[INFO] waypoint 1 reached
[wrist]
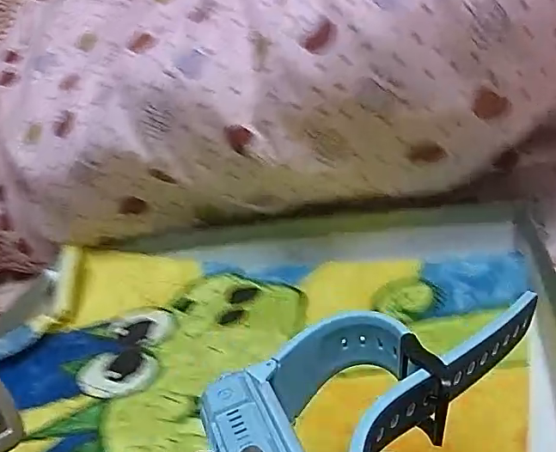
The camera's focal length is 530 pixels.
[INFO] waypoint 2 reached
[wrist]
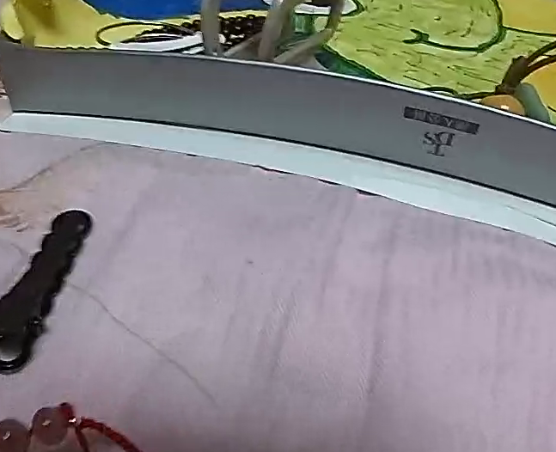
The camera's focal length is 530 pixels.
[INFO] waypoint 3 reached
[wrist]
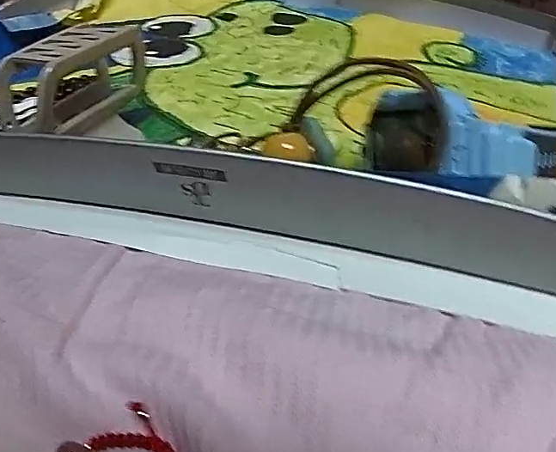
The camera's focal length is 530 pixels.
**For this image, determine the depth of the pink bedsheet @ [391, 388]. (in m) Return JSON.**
{"answer_m": 0.127}

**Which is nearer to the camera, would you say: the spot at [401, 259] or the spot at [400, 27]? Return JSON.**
{"answer": "spot at [401, 259]"}

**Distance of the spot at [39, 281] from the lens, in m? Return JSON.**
{"answer_m": 0.153}

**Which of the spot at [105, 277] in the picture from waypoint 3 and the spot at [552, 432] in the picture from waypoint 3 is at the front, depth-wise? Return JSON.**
{"answer": "spot at [552, 432] in the picture from waypoint 3"}

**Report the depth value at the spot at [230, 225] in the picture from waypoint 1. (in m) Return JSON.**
{"answer_m": 0.362}

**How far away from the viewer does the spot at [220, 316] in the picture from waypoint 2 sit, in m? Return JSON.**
{"answer_m": 0.127}

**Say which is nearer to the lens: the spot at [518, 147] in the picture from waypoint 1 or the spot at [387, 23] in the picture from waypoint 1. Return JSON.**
{"answer": "spot at [387, 23] in the picture from waypoint 1"}

